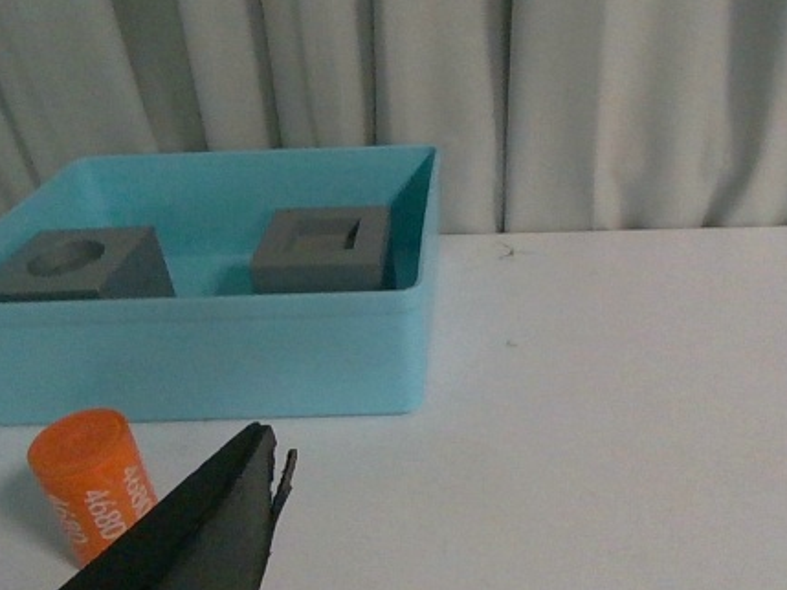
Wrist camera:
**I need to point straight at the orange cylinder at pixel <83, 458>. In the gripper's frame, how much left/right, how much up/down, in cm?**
20.0 centimeters left, 18.6 centimeters down

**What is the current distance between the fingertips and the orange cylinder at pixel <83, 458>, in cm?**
~32.6 centimeters

